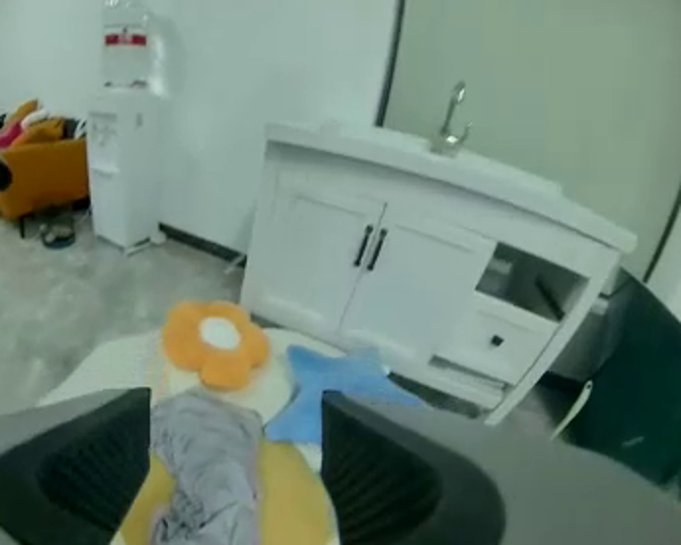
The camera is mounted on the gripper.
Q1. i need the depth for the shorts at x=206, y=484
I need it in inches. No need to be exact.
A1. about 16 inches

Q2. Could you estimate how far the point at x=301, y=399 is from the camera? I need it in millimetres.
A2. about 611 millimetres

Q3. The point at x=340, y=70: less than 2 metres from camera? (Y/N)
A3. Y

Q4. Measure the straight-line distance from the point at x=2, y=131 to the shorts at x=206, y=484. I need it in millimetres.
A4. about 2250 millimetres

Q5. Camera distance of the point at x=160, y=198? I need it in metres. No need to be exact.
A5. about 1.39 metres

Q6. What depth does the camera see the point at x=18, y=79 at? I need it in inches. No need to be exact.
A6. about 45 inches

